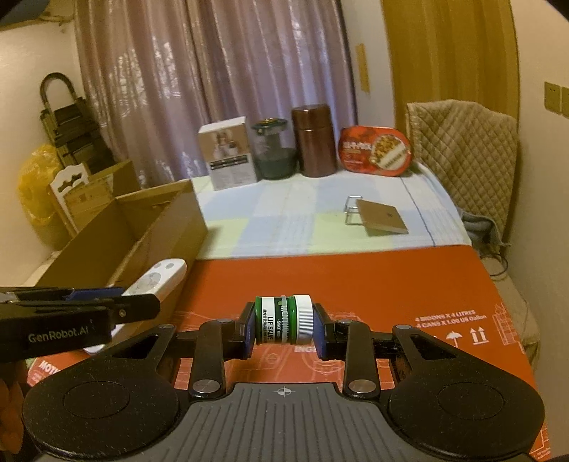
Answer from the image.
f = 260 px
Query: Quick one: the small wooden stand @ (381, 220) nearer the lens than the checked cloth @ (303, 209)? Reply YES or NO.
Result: YES.
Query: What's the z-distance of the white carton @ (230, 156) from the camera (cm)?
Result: 70.1 centimetres.
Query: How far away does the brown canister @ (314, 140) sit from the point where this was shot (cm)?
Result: 66.7 centimetres.
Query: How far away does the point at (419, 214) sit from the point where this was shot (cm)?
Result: 50.1 centimetres.
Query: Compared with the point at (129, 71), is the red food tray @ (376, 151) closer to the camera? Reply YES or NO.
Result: YES.
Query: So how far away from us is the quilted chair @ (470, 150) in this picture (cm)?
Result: 63.6 centimetres.
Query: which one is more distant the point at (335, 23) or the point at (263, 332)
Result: The point at (335, 23).
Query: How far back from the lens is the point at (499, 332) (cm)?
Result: 25.3 centimetres.
